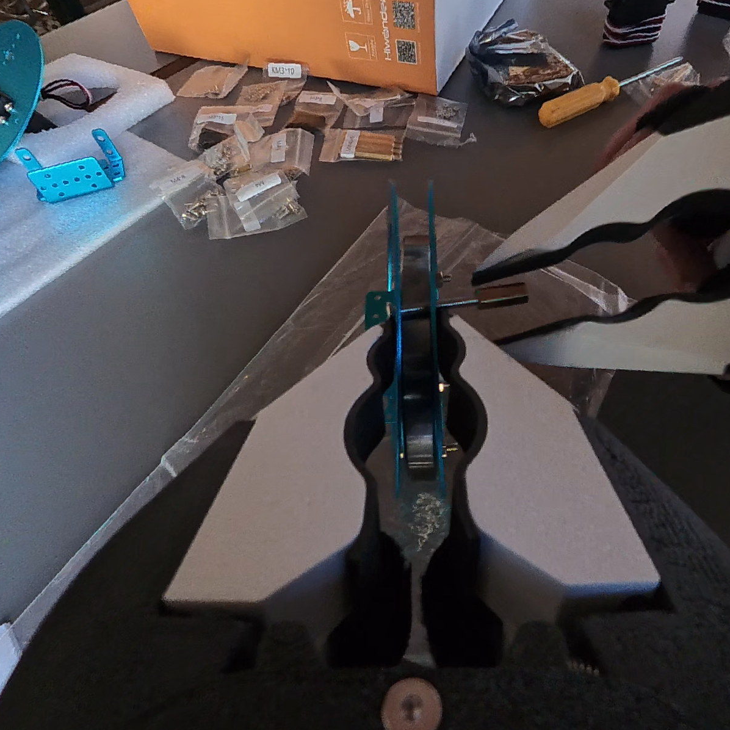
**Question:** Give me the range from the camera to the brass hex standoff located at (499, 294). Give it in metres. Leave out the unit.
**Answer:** 0.142

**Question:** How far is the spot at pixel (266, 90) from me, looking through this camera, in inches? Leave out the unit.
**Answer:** 16.7

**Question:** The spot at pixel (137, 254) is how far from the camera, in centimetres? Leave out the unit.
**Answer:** 33.4

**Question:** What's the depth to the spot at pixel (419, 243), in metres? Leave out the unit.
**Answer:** 0.149

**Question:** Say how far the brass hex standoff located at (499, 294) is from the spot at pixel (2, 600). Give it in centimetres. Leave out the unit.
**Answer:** 24.0

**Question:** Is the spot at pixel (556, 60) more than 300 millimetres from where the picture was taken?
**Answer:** yes

